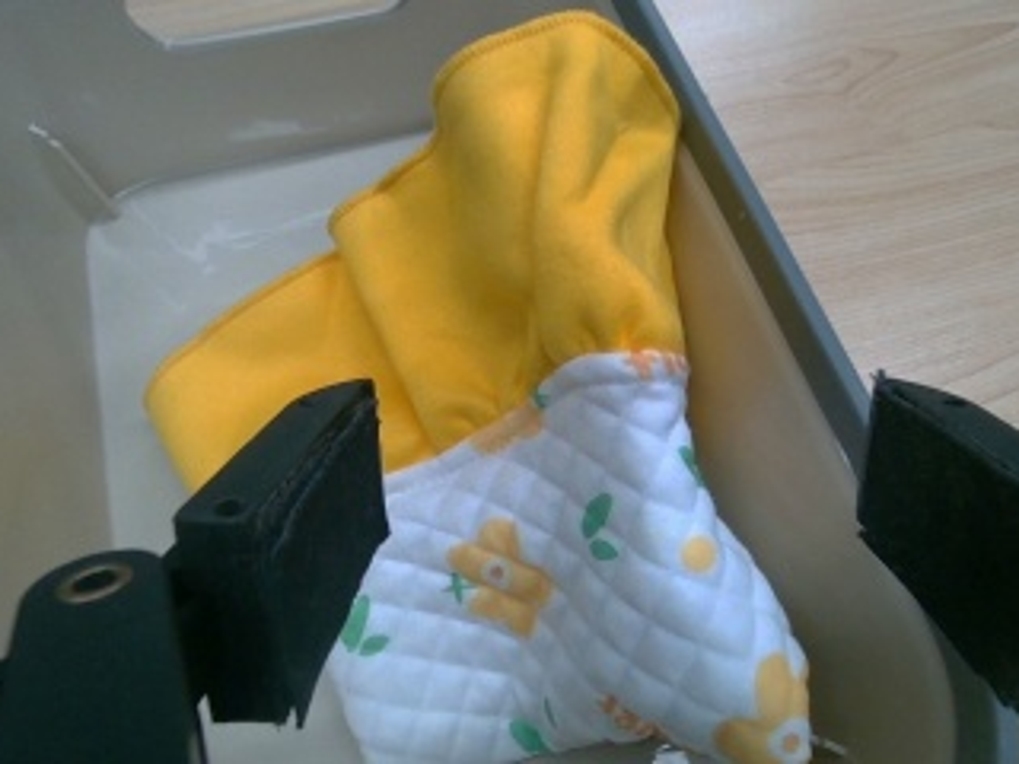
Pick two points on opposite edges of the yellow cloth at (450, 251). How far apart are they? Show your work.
Physical span ≈ 15.4 cm
Edge pixels: (155, 377), (671, 158)
Apparent span = √((671 − 155)² + (377 − 158)²) = 561 px
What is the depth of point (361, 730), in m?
0.171
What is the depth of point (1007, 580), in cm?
7.2
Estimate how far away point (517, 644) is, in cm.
17.2
